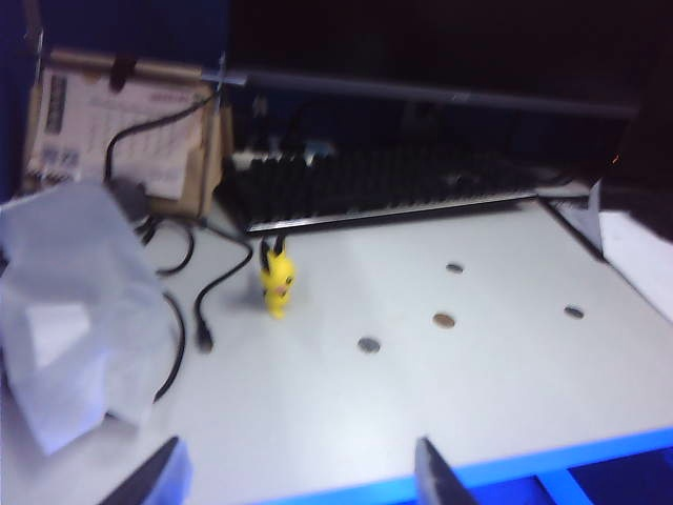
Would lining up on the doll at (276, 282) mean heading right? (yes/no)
no
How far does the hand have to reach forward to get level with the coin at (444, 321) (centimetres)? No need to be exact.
29 centimetres
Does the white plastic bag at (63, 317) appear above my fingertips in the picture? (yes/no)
yes
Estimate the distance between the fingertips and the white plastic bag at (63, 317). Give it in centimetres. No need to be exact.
30 centimetres
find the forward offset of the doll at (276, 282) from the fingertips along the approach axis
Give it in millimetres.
266 millimetres
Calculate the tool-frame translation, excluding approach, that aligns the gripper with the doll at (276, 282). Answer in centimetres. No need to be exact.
left: 5 centimetres, down: 13 centimetres
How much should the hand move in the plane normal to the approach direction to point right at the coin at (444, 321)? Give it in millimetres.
right: 97 millimetres, down: 188 millimetres
